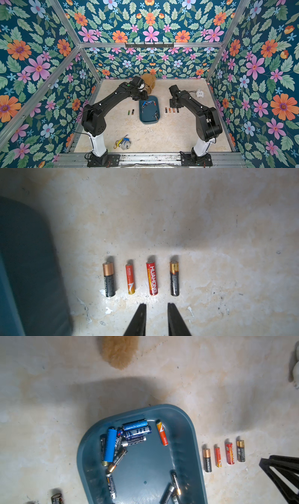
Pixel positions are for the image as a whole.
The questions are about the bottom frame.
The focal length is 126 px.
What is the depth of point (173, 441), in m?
0.24
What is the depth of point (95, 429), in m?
0.15
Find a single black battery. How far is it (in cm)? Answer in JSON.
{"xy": [111, 485], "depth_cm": 21.3}
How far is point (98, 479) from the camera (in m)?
0.20
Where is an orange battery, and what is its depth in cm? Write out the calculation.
Pixel: (162, 432)
Endpoints: (157, 420), (166, 445)
Size in the image = √((166 − 157)² + (445 − 420)²) = 27 px
Real size ≈ 4.8 cm
Depth = focal length × real size / size in the image = 126 × 4.8 / 27 = 22.4 cm
